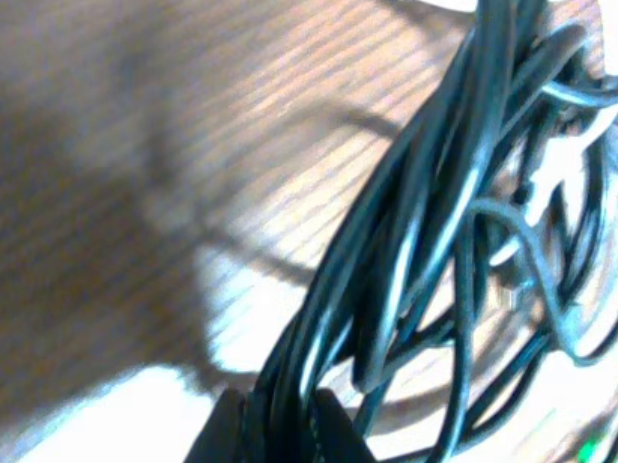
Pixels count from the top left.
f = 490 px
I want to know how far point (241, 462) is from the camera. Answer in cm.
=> 7.5
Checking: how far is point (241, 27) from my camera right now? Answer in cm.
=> 10.8
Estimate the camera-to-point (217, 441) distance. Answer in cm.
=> 7.0
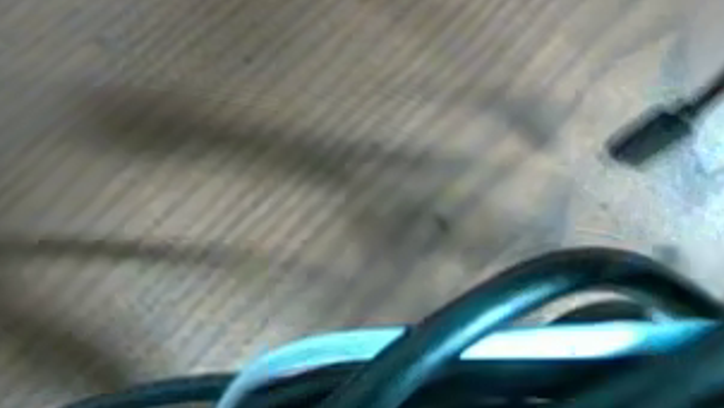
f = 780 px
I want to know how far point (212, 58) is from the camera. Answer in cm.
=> 20.4
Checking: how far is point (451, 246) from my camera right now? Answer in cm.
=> 22.0
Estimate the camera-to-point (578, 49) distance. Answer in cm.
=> 26.0
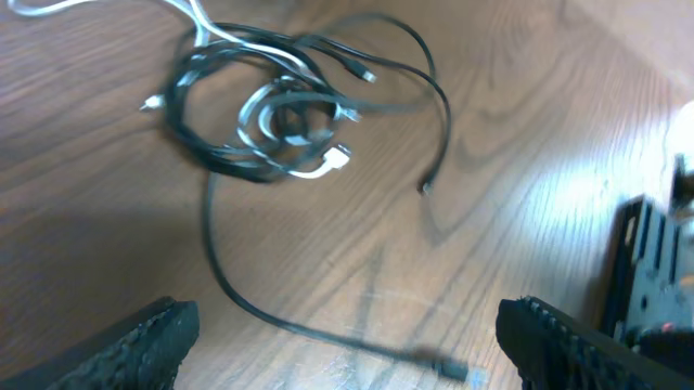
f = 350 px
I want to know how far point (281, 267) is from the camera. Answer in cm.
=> 24.9
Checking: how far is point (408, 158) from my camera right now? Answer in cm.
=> 33.2
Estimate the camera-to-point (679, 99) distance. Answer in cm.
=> 59.6
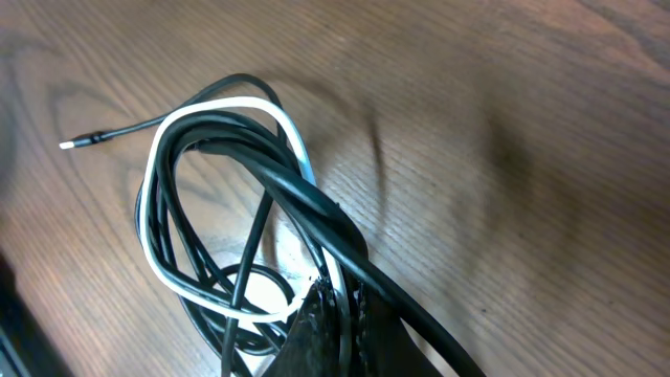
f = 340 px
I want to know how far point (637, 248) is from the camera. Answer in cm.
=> 14.5
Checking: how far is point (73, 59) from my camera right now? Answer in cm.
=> 28.7
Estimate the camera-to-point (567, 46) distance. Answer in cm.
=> 15.8
